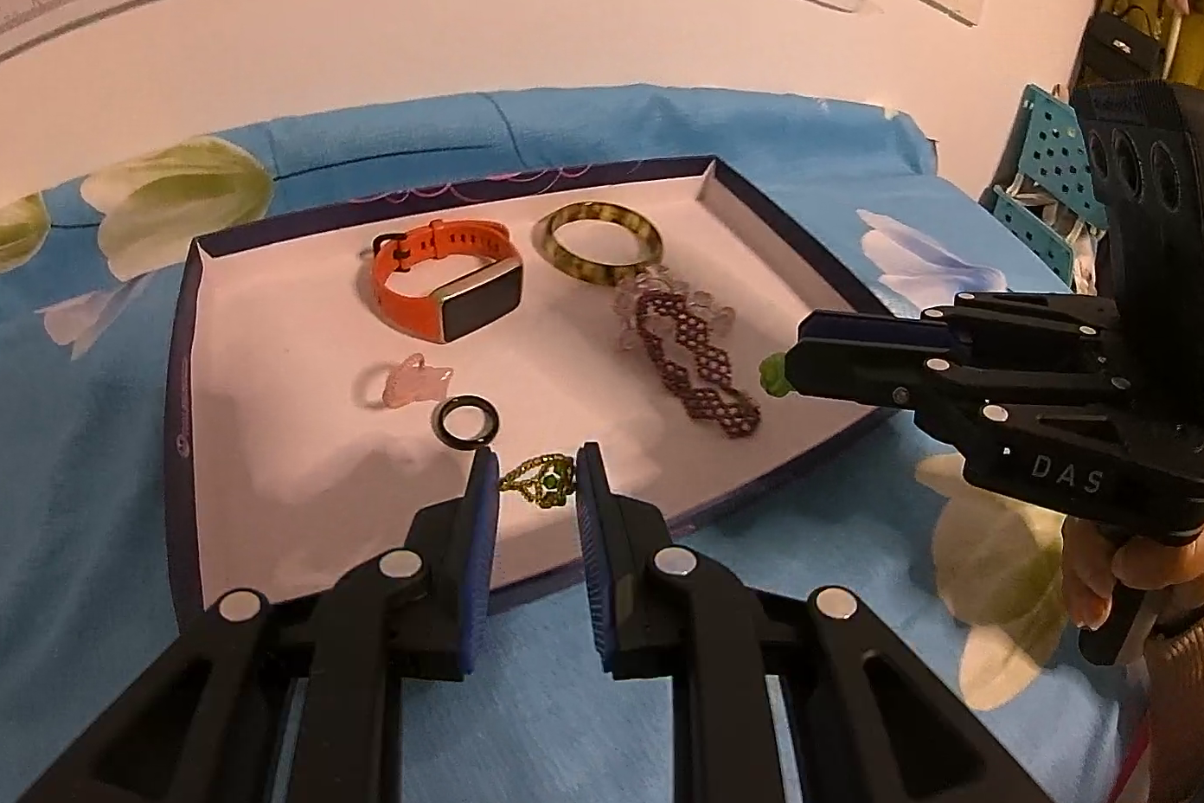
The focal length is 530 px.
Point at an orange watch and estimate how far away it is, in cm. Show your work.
Pixel: (487, 293)
Endpoints: (376, 299), (521, 259)
Apparent size = sqrt((521 - 376)**2 + (299 - 259)**2) = 150 px
Physical size ~ 6.2 cm
Distance = focal length * physical size / apparent size = 530 * 6.2 / 150 = 21.9 cm
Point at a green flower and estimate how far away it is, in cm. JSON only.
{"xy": [199, 188], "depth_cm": 25.9}
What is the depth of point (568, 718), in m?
0.121
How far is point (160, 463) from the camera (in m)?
0.159
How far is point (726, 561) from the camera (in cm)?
15.9
